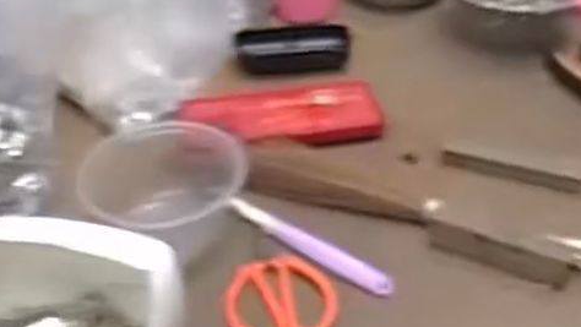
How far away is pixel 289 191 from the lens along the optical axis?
26.40 inches

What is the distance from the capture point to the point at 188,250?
25.24 inches

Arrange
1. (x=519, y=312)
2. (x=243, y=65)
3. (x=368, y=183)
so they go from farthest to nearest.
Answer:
(x=243, y=65)
(x=368, y=183)
(x=519, y=312)

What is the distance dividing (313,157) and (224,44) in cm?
17.1

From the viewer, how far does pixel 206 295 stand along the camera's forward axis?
0.600 m

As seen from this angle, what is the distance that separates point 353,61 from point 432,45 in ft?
0.274

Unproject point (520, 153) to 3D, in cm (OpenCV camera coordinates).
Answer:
(18.1, -0.8, 69.8)

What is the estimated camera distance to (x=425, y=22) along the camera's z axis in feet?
2.872

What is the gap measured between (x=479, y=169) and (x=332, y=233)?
13.0 cm

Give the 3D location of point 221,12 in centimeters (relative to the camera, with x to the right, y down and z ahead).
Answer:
(-6.4, -14.0, 81.7)

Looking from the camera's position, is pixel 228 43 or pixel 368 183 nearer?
pixel 368 183

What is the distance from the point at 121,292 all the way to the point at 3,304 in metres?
0.073

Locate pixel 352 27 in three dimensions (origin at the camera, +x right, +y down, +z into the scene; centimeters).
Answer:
(6.1, -13.3, 86.4)

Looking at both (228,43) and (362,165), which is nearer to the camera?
(362,165)

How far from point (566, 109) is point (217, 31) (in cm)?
31.5

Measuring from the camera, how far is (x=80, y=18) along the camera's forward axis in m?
0.733

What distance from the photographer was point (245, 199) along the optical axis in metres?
0.660

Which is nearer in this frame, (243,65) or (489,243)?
(489,243)

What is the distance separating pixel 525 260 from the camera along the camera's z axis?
597mm

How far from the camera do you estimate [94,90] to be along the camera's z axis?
747mm

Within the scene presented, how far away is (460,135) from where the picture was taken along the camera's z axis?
71.7 cm

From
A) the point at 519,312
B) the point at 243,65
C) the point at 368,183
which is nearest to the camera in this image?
the point at 519,312

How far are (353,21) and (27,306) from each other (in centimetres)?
45.6
